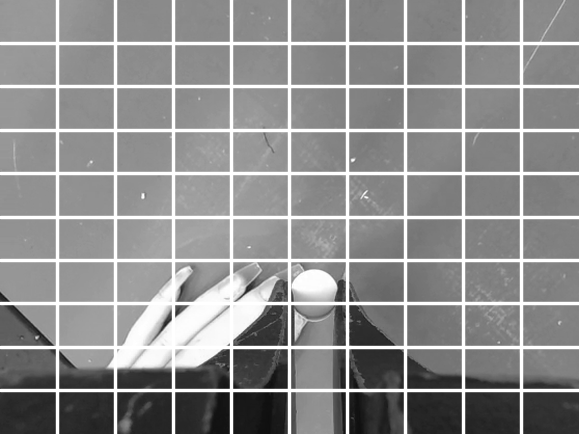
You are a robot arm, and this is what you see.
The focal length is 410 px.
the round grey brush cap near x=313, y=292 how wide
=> 0.014 metres
